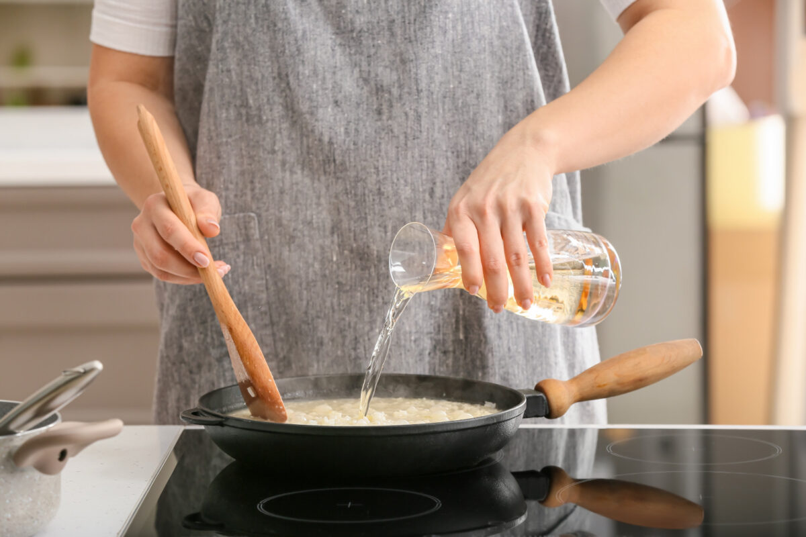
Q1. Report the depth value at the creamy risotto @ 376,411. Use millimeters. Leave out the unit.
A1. 1181

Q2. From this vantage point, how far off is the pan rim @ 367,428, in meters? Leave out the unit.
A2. 0.981

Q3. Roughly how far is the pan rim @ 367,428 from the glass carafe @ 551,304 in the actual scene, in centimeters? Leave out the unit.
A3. 27.7

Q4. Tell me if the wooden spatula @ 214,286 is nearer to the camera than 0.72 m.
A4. No

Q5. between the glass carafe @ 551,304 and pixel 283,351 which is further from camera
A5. pixel 283,351

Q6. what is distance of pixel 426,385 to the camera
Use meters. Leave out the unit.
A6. 1.246

